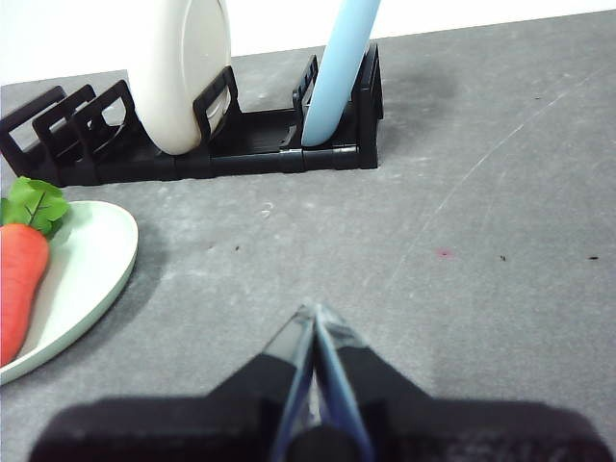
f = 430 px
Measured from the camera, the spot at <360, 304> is 27.8 centimetres away.
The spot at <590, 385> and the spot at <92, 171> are 46.7 centimetres apart.
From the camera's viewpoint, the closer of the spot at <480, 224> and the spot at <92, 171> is the spot at <480, 224>.
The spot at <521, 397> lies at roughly 21.4 centimetres from the camera.
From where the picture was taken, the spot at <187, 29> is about 37.2 centimetres away.
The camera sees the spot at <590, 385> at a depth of 21.2 centimetres.
